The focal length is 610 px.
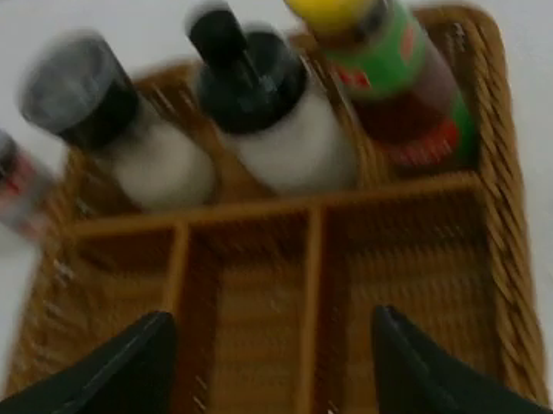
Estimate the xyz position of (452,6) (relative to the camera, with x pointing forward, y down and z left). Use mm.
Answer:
(359, -117, -103)

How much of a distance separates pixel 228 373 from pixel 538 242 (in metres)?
0.193

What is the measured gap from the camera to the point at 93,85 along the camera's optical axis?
12.82 inches

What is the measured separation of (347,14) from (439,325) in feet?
0.594

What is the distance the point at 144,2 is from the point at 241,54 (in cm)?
34.4

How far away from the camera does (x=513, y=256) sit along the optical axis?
0.886 ft

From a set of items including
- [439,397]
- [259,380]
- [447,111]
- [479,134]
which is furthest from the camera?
[259,380]

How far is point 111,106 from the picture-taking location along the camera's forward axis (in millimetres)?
336

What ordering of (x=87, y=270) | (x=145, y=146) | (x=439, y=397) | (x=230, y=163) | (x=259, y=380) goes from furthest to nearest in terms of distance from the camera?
(x=230, y=163) → (x=87, y=270) → (x=145, y=146) → (x=259, y=380) → (x=439, y=397)

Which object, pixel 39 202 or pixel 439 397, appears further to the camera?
pixel 39 202

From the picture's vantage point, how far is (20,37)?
66.2 centimetres

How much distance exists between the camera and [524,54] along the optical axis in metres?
0.398

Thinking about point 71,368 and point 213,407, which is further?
point 213,407

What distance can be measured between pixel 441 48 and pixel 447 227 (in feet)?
0.381

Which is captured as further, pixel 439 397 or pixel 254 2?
pixel 254 2

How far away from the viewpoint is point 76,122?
0.327 metres

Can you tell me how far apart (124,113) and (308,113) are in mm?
104

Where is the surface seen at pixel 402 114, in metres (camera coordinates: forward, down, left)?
(0.271, -0.041, -0.056)

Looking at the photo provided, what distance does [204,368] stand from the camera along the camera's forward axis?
354 mm

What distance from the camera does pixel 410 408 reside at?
0.324ft

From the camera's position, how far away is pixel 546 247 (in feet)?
1.080

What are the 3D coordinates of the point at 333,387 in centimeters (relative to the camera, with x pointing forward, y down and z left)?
(31.2, 9.4, -3.0)

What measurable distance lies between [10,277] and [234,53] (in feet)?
0.976
